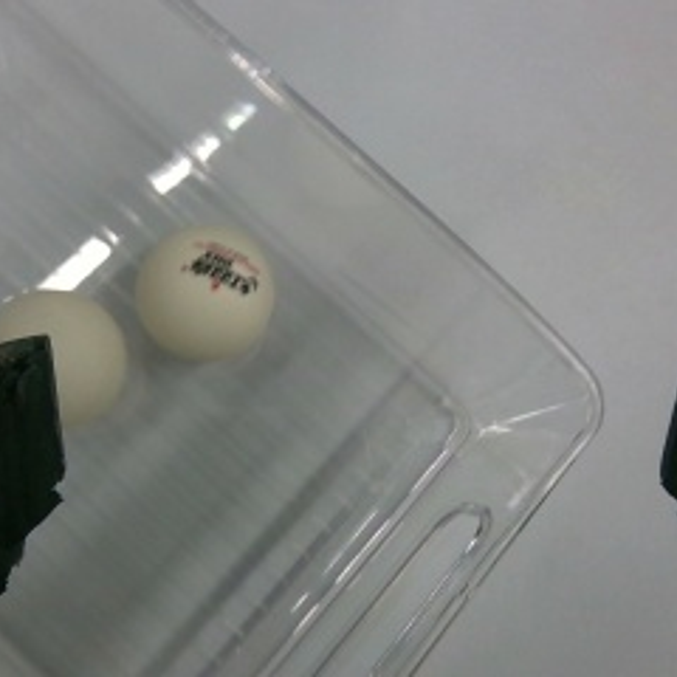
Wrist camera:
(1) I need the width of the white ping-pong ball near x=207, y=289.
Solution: 0.037 m.
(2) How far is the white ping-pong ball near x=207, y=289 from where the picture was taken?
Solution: 0.161 m.
